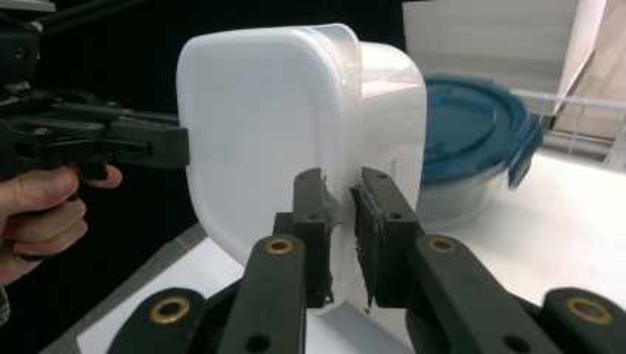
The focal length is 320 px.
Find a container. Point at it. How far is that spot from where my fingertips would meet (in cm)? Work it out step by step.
Where the fingertips would meet: at (337, 195), depth ≈ 11.2 cm
Container: at (483, 134), depth ≈ 21.6 cm
Ahead = object depth - fingertip depth = 21.6 - 11.2 = 10.4 cm
Right of the fingertips ≈ 10.7 cm
Down from the fingertips ≈ -3.5 cm
Total distance = sqrt(ahead^2 + right^2 + down^2) = sqrt(10.4^2 + 10.7^2 + (-3.5)^2) = 15.3 cm
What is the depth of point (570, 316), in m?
0.053
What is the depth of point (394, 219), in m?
0.076
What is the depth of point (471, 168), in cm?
19.5
